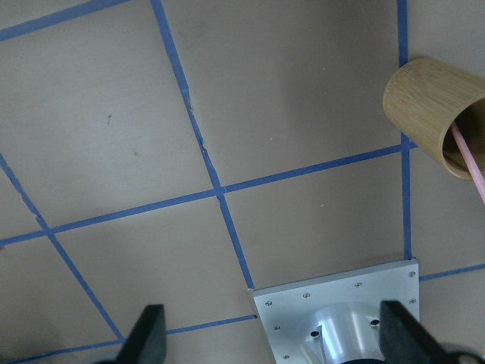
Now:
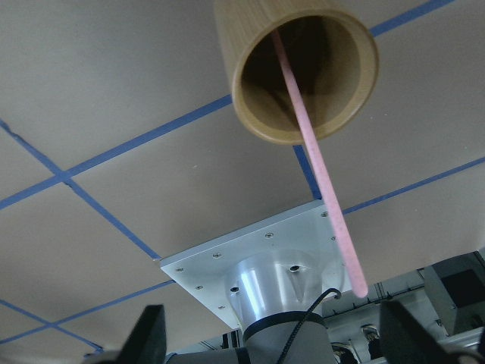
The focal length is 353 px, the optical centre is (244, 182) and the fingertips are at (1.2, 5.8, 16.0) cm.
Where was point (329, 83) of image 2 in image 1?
[482, 146]
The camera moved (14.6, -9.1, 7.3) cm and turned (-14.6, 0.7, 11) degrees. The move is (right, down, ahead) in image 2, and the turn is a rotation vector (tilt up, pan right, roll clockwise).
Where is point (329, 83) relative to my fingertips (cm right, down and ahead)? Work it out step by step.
Same point in image 1: (482, 146)
Lens distortion: small
Without the rotation = (482, 146) rotated by (14.6, -0.7, -11) degrees = (473, 3)
Parallax in x = 473 - 329 = 144 px
Pixels from centre = 473 - 244 = 229 px
Depth = (focal length * move right - pixels from centre * move ahead) / parallax = (353 * 14.6 - 229 * 7.3) / 144 = (5153.8 - 1671.7) / 144 = 3482.1 / 144 = 24.2 cm
Right of the camera = (x - centre x) * depth / focal length = (329 - 244) * 24.2 / 353 = 5.8 cm
Down from the camera = (y - centre y) * depth / focal length = (83 - 182) * 24.2 / 353 = -6.8 cm
Offset = (right, down, depth) - fingertips = (5.8, -6.8, 24.2) - (1.2, 5.8, 16.0) = (4.6, -12.6, 8.2) cm
Between the fingers? no
